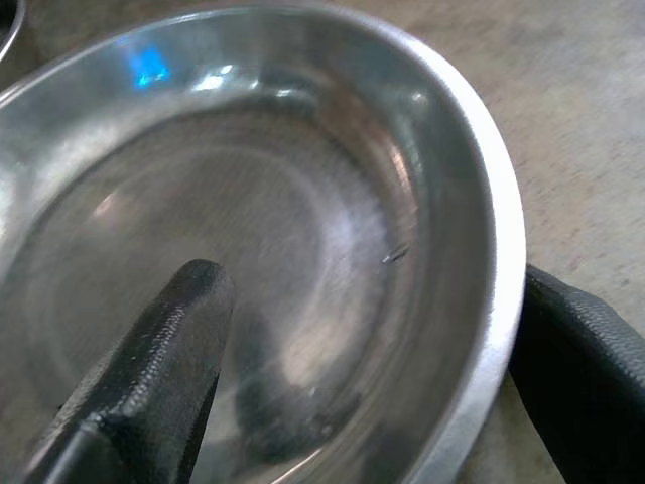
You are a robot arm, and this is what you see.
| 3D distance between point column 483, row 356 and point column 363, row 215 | 6cm |
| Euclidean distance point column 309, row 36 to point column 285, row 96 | 2cm |
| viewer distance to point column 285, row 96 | 15cm |
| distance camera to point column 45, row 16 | 24cm |
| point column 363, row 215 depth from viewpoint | 13cm |
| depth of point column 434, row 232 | 11cm |
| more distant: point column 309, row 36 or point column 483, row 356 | point column 309, row 36 |
